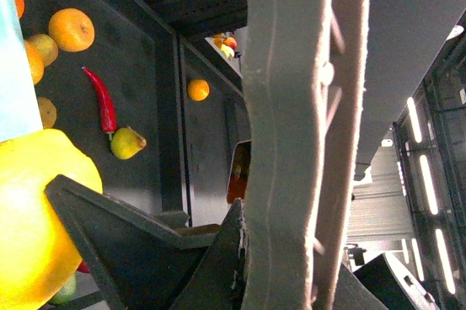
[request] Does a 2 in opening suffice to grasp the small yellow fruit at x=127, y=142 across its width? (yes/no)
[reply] no
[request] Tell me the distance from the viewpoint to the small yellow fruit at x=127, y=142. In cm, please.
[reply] ~74.2 cm
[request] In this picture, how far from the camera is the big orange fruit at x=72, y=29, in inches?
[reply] ~24.6 in
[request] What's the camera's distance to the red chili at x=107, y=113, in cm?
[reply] ~73.4 cm
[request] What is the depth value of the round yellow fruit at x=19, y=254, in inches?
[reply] ~4.8 in
